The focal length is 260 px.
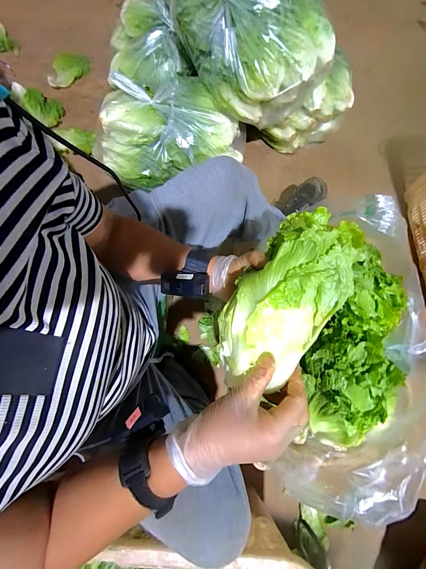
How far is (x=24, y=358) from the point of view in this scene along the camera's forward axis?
214mm

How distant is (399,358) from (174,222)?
0.466m

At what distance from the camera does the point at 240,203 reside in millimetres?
505

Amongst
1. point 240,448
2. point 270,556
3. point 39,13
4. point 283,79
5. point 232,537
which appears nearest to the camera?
point 240,448

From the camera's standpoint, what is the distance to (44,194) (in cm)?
21.0

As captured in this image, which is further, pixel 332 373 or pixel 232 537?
pixel 332 373

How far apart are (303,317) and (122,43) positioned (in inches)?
41.81

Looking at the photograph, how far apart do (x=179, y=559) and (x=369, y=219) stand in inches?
21.12

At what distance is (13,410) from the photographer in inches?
7.95

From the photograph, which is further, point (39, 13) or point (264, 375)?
point (39, 13)

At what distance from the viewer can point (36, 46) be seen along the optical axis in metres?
1.182

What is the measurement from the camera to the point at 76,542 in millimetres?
263

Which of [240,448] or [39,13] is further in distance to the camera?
[39,13]

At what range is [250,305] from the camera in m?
0.283

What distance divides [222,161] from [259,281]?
0.290 metres

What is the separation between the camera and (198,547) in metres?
0.349

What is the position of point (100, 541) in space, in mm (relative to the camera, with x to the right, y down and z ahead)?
(-117, 266, 269)

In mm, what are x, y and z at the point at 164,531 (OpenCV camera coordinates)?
(-69, 349, 367)

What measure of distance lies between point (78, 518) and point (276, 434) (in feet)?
0.730

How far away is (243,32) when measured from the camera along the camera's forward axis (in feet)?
2.039

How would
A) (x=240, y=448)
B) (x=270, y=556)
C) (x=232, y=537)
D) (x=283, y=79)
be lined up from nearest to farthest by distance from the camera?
1. (x=240, y=448)
2. (x=232, y=537)
3. (x=270, y=556)
4. (x=283, y=79)

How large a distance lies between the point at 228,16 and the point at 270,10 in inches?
3.88

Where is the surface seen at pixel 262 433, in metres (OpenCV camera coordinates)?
(0.045, 0.136, 0.238)
